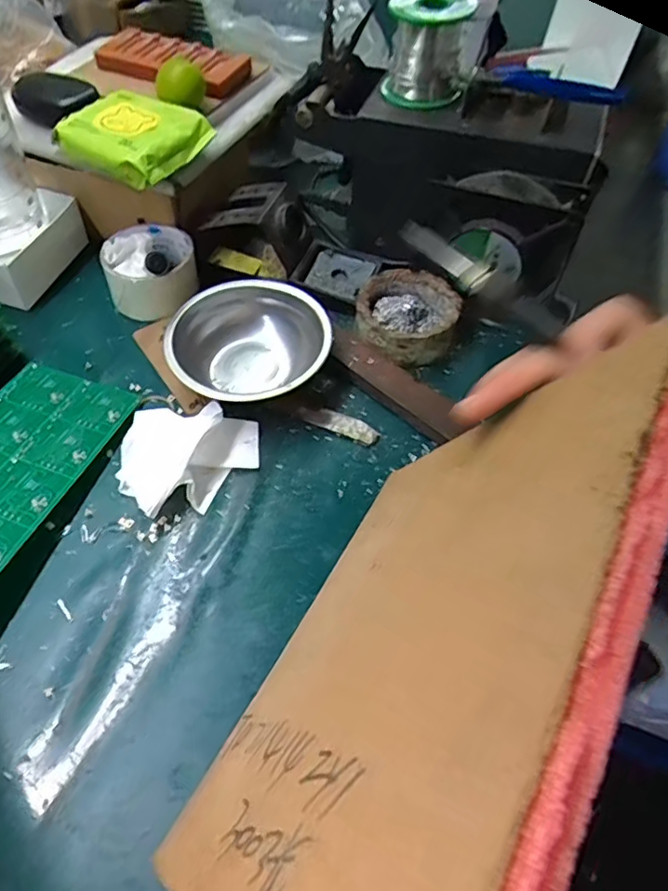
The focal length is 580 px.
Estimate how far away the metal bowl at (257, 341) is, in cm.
46.2
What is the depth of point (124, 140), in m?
0.490
